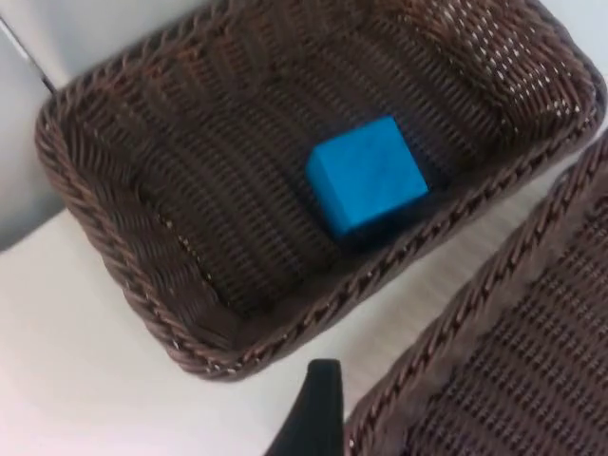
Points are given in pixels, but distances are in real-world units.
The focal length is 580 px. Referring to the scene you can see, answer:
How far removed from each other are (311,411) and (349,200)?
0.746 feet

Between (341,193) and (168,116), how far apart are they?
12.3 centimetres

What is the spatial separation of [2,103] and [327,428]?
291 millimetres

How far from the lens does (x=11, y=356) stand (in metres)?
0.35

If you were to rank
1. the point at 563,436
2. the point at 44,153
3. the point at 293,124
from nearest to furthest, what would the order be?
the point at 44,153, the point at 563,436, the point at 293,124

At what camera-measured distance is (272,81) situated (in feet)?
1.27

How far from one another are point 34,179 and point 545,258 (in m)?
0.32

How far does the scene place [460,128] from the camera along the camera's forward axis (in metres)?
0.38

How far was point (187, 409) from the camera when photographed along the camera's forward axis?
349 millimetres

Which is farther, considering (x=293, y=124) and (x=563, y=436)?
(x=293, y=124)

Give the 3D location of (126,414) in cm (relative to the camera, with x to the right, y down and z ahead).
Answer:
(-10.7, 10.4, 34.7)

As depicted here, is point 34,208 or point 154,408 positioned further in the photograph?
point 34,208

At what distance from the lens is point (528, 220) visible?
322 millimetres

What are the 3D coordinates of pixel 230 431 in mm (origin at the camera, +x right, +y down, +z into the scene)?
(-46, 114, 347)

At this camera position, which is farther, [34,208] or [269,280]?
[34,208]

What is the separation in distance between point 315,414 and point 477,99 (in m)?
0.34

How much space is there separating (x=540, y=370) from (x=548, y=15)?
0.690 feet

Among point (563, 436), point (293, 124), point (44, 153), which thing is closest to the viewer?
point (44, 153)

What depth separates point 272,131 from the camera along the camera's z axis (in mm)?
380

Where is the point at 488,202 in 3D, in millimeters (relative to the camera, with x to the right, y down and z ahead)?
(98, -19, 317)

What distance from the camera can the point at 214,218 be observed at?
0.36 metres

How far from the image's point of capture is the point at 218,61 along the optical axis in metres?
0.35

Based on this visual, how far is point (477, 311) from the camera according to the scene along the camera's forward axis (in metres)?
0.31
